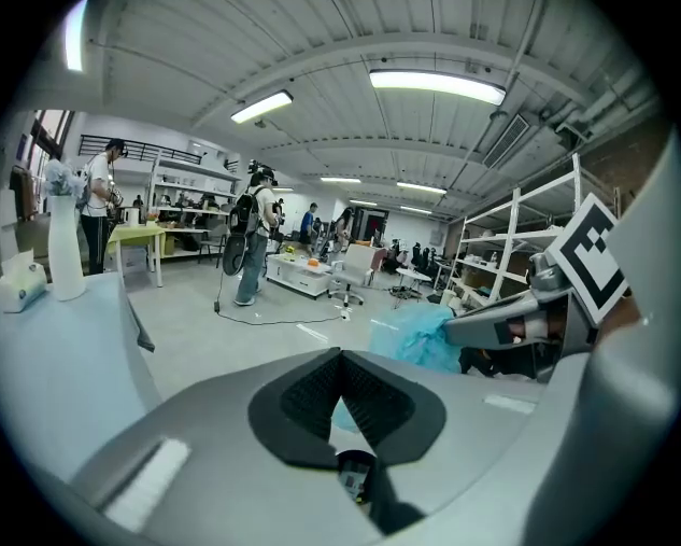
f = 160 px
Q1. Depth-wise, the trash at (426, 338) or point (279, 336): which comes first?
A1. The nearer one is the trash at (426, 338).

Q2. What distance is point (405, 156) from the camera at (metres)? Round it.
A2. Looks like 2.95 m.

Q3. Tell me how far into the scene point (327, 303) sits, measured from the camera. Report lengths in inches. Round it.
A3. About 90 in.

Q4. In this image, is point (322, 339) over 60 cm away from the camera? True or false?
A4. True.

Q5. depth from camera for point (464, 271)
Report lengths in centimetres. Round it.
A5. It's about 266 cm away.

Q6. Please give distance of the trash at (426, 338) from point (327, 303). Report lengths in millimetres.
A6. Best guess: 2186 mm.

